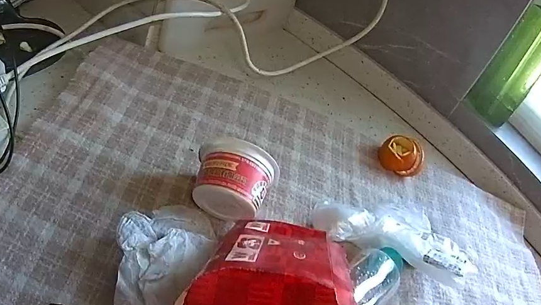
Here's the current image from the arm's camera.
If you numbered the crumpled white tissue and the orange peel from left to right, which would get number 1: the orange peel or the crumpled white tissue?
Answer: the crumpled white tissue
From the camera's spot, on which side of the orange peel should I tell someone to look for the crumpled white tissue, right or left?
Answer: left
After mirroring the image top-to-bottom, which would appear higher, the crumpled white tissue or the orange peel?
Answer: the crumpled white tissue
